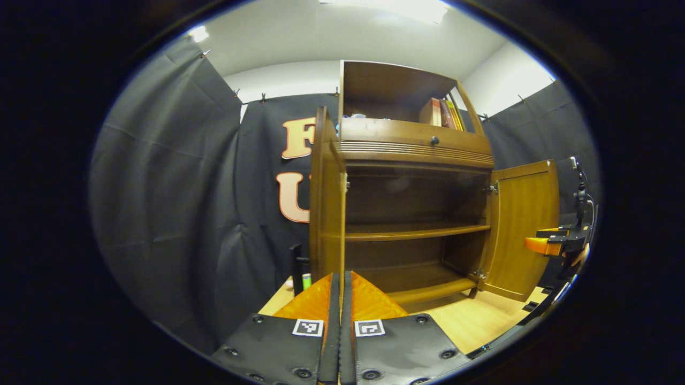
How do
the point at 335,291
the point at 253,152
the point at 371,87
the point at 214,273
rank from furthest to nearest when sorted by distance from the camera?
the point at 253,152 → the point at 371,87 → the point at 214,273 → the point at 335,291

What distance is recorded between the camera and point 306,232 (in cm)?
102.3

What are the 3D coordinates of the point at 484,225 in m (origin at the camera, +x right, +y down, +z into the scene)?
(0.552, 0.134, 0.481)

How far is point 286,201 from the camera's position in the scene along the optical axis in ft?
3.321

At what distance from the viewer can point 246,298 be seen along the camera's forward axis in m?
0.742

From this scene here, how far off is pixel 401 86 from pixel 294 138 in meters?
0.775

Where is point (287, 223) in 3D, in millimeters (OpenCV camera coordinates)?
(-343, 203, 1023)

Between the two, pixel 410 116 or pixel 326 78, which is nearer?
pixel 410 116

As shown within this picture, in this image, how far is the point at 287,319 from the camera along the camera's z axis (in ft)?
0.200

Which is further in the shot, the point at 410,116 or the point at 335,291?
the point at 410,116

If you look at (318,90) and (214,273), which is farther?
(318,90)

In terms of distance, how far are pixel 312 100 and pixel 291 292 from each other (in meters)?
1.452

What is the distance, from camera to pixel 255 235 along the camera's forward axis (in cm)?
96.4

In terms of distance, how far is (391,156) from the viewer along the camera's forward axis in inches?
18.33

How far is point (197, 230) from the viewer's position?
22.25 inches

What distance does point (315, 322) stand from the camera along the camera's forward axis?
6.0 centimetres

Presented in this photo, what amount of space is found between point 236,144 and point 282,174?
43.6 centimetres

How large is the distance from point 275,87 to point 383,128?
139.0 centimetres

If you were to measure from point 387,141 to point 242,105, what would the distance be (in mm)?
1371

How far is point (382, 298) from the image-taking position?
8.6 centimetres

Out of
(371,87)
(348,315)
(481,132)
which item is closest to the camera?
(348,315)

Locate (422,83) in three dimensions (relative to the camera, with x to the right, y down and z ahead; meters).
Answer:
(0.444, -0.696, 0.669)

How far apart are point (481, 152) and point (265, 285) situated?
4.708ft
